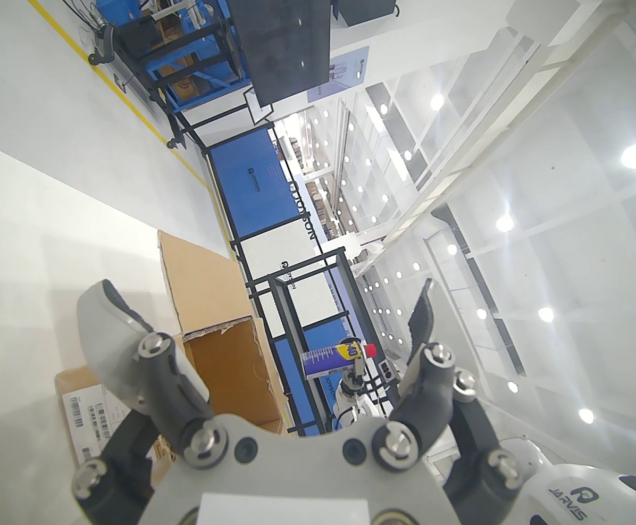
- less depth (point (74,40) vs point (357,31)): Point (74,40)
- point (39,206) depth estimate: 0.3 m
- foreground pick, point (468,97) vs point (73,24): Point (73,24)
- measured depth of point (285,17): 2.0 m
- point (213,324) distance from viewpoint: 0.3 m
